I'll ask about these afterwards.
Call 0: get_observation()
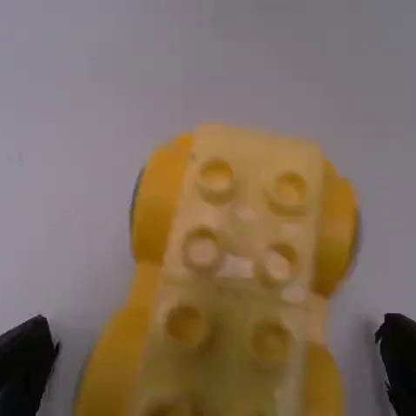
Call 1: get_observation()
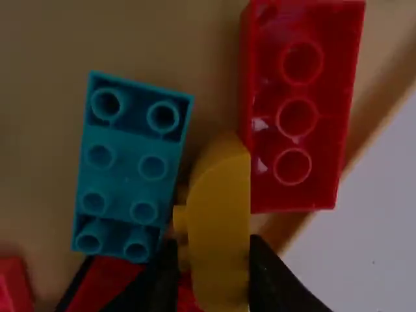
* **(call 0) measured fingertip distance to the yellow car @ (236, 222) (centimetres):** 3.7
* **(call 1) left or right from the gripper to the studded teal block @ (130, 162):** left
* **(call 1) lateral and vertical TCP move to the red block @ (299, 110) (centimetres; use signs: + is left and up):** [-2.7, 5.1]
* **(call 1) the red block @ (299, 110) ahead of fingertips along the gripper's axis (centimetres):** 0.9
